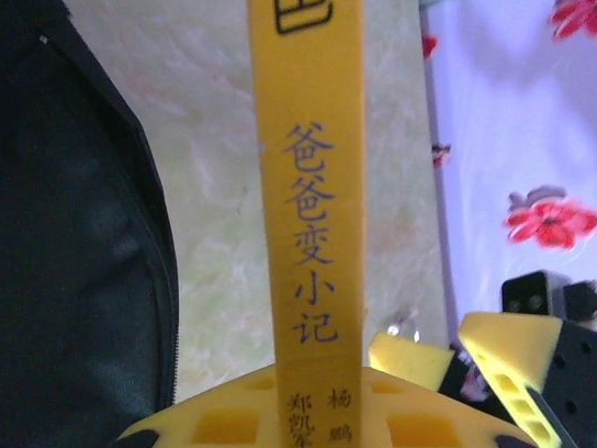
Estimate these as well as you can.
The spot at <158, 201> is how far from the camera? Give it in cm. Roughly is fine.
21 cm.

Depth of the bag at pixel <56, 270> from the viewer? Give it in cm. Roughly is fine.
19 cm.

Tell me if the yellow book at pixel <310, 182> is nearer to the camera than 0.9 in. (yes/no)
No.

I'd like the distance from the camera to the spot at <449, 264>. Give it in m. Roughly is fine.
0.66 m.

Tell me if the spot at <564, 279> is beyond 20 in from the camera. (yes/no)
No.

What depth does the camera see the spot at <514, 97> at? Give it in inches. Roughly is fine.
23 in.

